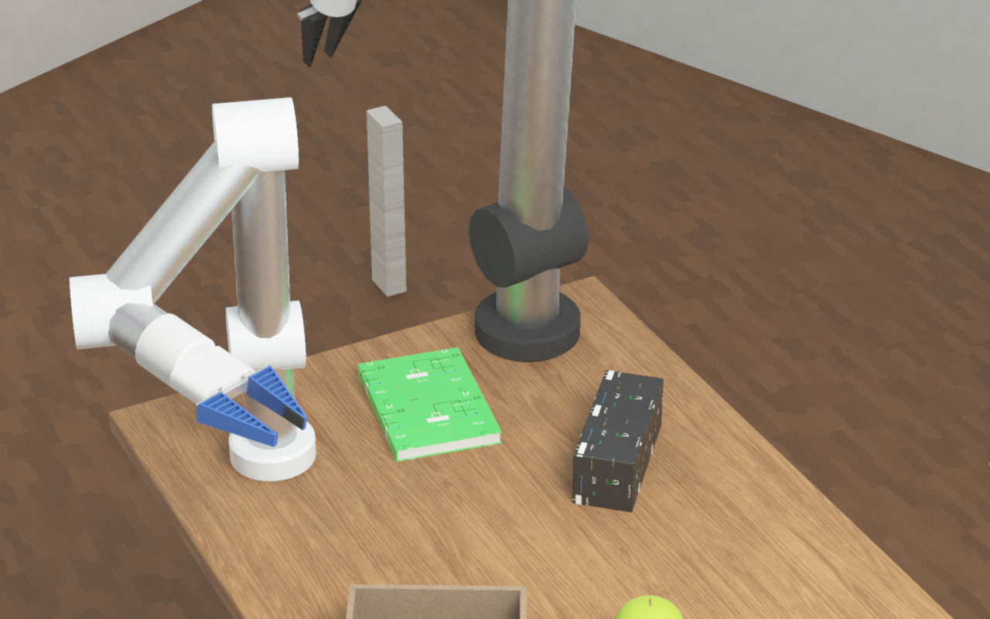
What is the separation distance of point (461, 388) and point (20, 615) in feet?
4.041

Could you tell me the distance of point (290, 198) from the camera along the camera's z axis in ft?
16.437

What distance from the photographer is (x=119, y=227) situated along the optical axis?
4.906m

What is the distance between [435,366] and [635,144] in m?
2.290

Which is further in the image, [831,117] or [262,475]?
[831,117]

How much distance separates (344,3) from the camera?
3242 mm

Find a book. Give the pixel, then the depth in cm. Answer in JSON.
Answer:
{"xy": [428, 404], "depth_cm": 293.1}

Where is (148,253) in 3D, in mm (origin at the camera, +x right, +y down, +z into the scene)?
(-381, -62, 2548)

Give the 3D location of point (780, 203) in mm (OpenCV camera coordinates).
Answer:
(614, -227, 4991)

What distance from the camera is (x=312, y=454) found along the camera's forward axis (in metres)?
2.843

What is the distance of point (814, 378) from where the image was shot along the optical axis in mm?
4435

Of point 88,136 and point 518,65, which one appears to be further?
point 88,136

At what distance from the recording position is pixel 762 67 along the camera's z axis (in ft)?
17.717

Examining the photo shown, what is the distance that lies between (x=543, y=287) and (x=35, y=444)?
1.561m

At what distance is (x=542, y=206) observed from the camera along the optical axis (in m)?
2.940

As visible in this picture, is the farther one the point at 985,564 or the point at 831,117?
the point at 831,117

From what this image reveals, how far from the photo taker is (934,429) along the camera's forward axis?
4.297 m

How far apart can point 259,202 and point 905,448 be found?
197.4cm
